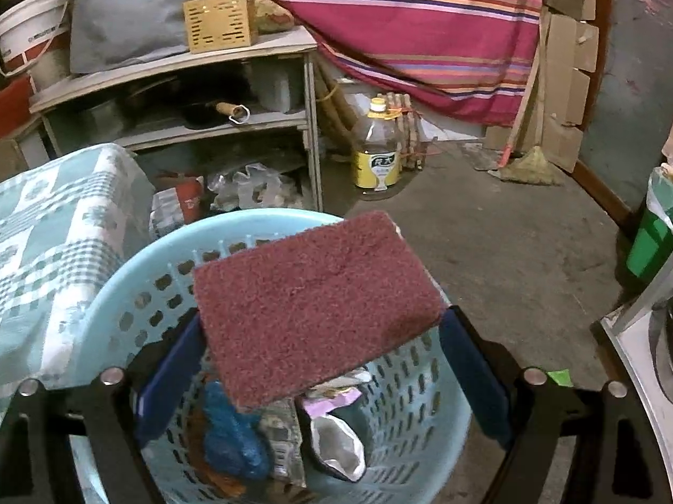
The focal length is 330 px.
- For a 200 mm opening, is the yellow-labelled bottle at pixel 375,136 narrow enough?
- Yes
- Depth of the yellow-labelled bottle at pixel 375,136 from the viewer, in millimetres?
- 989 mm
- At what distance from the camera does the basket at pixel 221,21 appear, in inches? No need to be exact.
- 24 in
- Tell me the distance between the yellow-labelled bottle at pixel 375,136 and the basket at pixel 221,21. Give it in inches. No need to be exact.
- 23 in
